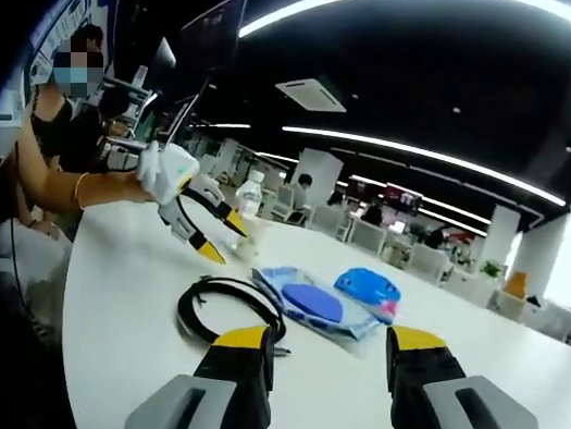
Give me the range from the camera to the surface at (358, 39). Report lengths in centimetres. Roughly 210.9 cm
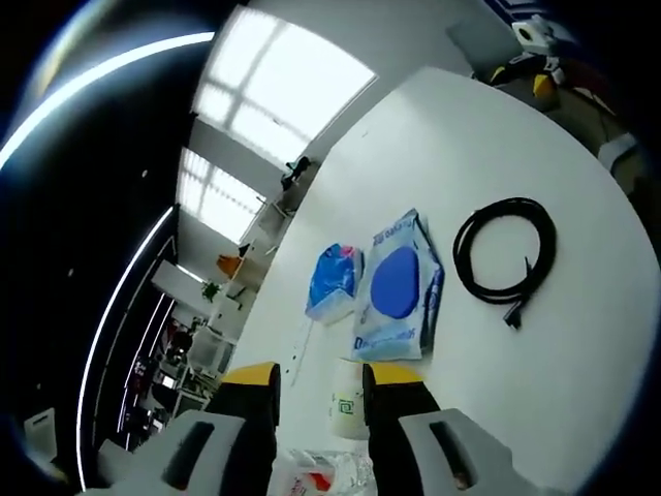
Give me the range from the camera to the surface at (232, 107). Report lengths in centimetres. Roughly 211.4 cm
